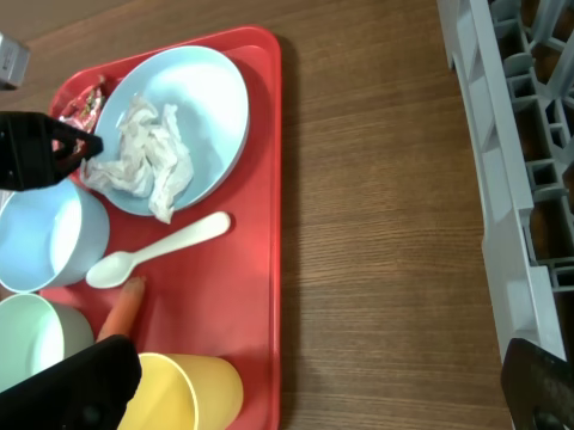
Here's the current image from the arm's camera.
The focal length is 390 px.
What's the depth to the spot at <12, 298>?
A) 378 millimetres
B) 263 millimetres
A
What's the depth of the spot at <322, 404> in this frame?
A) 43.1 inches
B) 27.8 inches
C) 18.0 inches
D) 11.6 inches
D
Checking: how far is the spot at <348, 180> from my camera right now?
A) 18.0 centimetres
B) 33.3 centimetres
B
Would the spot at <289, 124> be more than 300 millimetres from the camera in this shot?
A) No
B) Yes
B
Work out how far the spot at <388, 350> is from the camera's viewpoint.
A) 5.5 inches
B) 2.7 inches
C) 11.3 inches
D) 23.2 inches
C
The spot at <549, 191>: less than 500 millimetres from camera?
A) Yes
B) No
A
